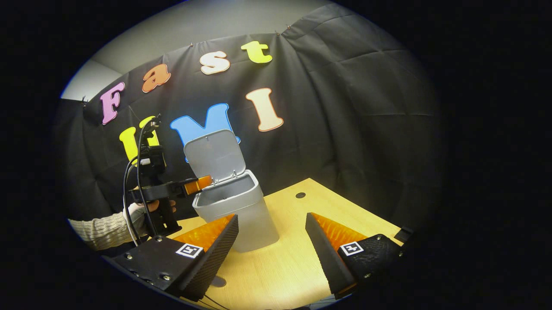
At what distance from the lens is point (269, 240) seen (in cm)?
42.1

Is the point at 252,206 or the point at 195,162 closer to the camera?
the point at 252,206

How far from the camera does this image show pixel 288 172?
0.910 m

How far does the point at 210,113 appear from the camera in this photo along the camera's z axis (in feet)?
2.329

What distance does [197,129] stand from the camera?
698mm

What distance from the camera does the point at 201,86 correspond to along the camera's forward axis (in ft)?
2.169

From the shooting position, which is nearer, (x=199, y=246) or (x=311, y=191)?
(x=199, y=246)

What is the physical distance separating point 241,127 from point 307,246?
75.3 cm

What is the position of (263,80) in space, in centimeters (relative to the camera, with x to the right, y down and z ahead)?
(-5.6, -58.5, 77.7)

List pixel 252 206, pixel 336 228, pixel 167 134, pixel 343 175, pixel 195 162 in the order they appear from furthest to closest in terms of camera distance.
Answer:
pixel 343 175, pixel 167 134, pixel 195 162, pixel 252 206, pixel 336 228

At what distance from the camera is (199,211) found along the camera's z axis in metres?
0.311

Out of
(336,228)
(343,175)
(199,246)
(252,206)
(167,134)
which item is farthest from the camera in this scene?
(343,175)

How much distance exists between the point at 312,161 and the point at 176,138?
902 mm

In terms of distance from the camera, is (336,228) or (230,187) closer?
(336,228)

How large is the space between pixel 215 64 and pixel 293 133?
0.770m

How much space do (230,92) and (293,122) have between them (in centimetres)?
45.9

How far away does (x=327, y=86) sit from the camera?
728 millimetres

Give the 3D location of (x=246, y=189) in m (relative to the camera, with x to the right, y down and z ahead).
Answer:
(-0.102, 0.137, 0.521)

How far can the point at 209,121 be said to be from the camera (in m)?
0.715

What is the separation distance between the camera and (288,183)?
3.019 ft

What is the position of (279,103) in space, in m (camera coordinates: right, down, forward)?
(0.048, -0.405, 0.827)

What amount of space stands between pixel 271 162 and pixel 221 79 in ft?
2.284

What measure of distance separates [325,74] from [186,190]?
3.258 ft
